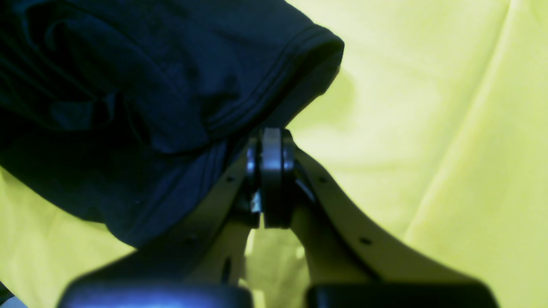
Input: Along the viewing direction, how far away is the spot at pixel (537, 88) (m)?
Output: It's about 0.195 m away.
Input: distance the spot at pixel (537, 88) and the spot at pixel (313, 65)
Use m.
Output: About 0.200 m.
Input: For this image, is the spot at pixel (485, 208) less than 0.11 m away from the camera? Write 1 for yes and 0 for no.
Output: 0
Input: Straight-line distance, the spot at pixel (69, 211) to the spot at pixel (442, 93) (m)?
Output: My estimate is 0.296 m.
Input: Depth estimate for the spot at pixel (69, 211), please. Use m.
Output: 0.166 m or so.
